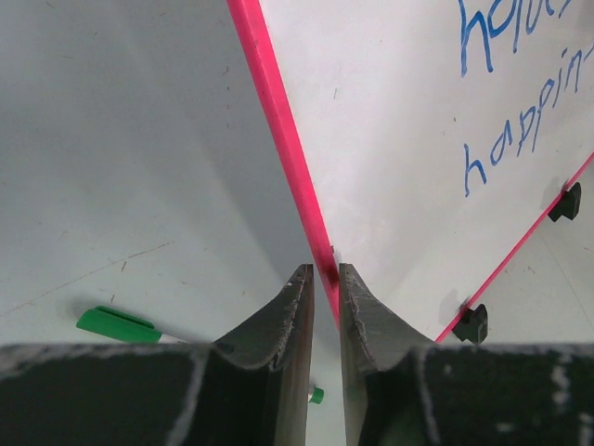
How far from the camera would you say point x=464, y=294 is (inches)?
About 10.0in.
How far from the camera would you say point x=206, y=48 is (inches)?
About 12.8in.
How far from the camera would you say point x=52, y=105 is (inches)?
About 11.0in.
How far from the camera would you say point x=416, y=105 is (inches)?
About 5.9in.
